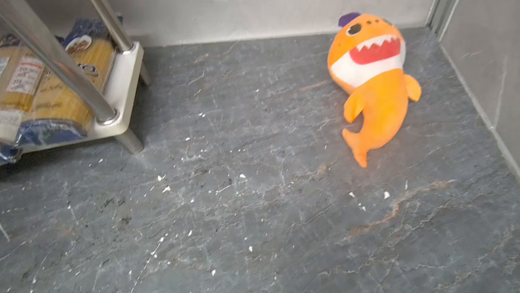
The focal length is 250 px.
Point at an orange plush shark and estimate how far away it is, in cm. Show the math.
Location: (366, 56)
Edges: (361, 14), (388, 141)
Apparent span = √((388 - 361)² + (141 - 14)²) = 130 px
Real span ≈ 19.4 cm
Distance = focal length × real span / apparent span = 250 × 19.4 / 130 = 37.3 cm
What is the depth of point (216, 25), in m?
0.553
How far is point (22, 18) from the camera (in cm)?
24.2
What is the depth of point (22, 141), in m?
0.304
